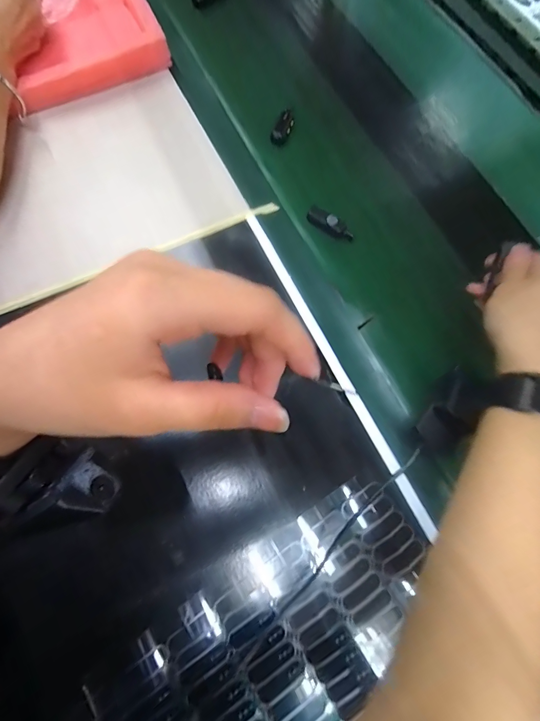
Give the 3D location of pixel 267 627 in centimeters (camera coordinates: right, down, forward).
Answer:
(-0.2, 20.0, 26.8)

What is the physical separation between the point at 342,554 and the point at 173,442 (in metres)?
0.17

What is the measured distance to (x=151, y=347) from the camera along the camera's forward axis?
114 millimetres

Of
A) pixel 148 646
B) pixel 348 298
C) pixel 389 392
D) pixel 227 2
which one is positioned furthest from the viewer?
pixel 227 2

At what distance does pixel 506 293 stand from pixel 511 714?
23.1cm

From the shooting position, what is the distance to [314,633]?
26.8cm

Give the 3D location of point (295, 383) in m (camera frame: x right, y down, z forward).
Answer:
(0.024, 0.021, 0.331)

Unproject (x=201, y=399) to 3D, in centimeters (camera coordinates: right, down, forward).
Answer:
(-2.3, 1.3, 12.2)

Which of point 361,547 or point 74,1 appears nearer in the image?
point 361,547

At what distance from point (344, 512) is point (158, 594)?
15.8 centimetres

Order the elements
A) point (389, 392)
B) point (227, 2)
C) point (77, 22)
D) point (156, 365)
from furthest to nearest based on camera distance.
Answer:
point (227, 2)
point (77, 22)
point (389, 392)
point (156, 365)

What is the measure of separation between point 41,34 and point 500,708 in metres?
0.73

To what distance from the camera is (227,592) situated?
0.908 feet

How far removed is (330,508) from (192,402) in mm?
223

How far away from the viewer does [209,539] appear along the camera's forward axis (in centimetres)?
29.1

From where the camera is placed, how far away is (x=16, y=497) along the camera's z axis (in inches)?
6.21

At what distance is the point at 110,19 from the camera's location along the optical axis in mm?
481

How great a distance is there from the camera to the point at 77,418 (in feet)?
0.41

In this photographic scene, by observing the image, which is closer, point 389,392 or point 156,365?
point 156,365

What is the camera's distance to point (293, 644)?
266 millimetres

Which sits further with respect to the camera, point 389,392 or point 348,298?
point 348,298

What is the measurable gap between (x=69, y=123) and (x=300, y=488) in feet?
1.65

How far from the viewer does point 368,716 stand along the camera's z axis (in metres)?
0.17
